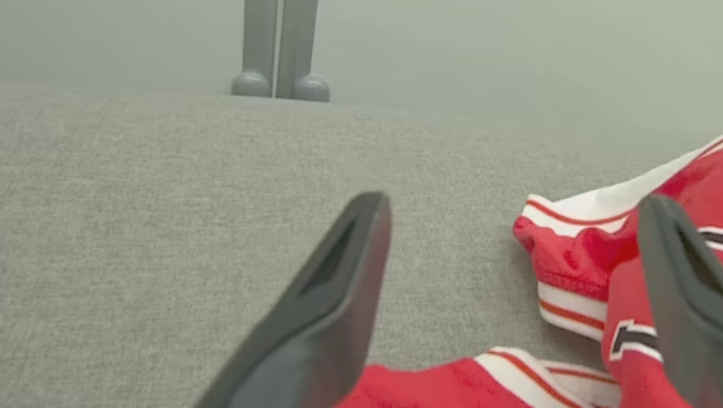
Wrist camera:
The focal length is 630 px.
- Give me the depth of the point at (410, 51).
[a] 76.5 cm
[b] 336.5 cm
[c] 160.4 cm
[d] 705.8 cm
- [a]
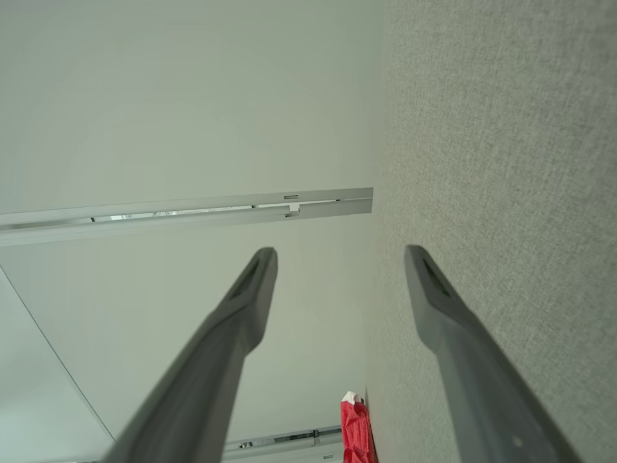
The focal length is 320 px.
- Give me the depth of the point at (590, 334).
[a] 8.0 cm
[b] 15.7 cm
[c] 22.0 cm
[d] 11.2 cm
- [d]
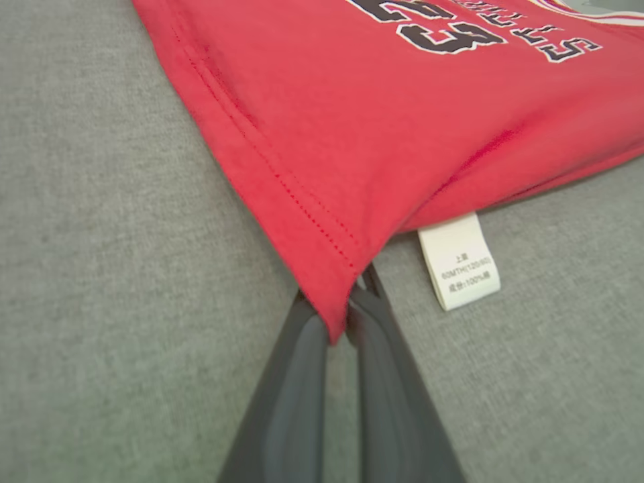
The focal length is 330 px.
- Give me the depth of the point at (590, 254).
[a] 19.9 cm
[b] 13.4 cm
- [b]
